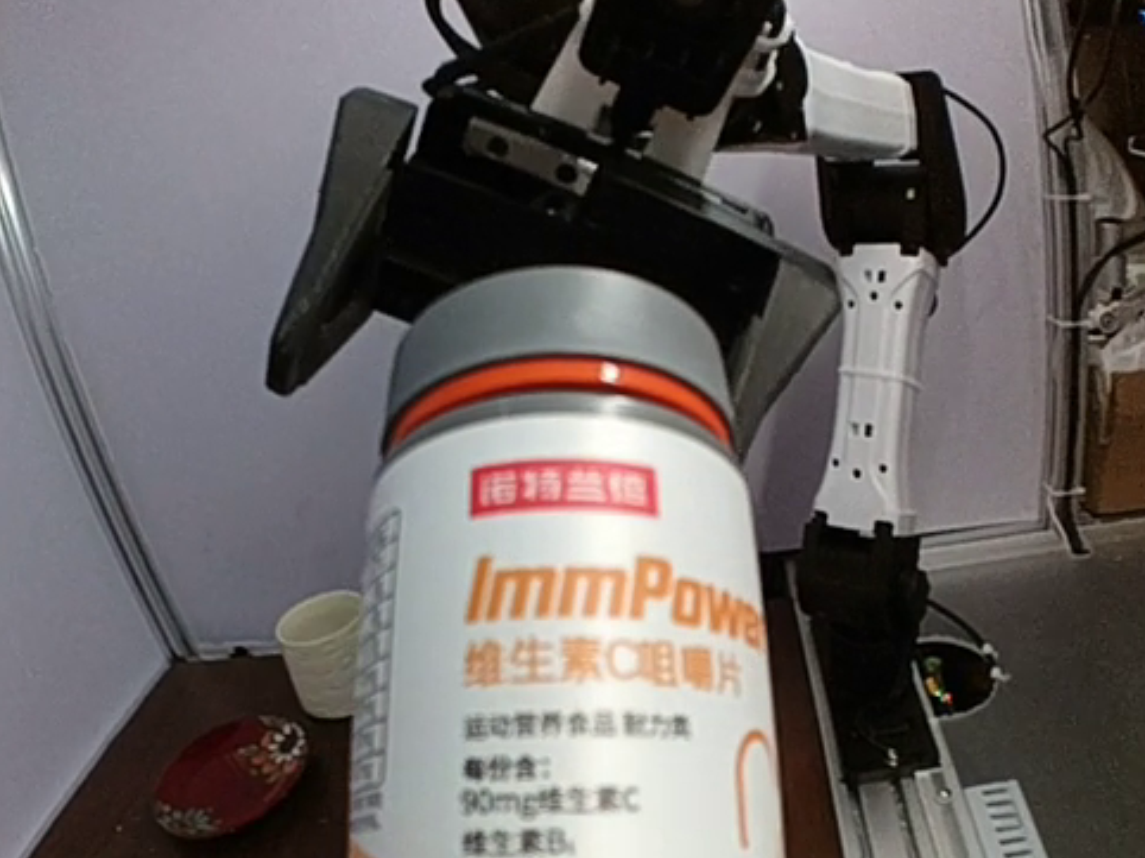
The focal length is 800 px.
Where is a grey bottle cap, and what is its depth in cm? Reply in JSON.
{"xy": [530, 312], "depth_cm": 9.5}
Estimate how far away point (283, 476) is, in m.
0.811
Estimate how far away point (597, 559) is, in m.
0.080
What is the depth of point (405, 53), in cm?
59.2
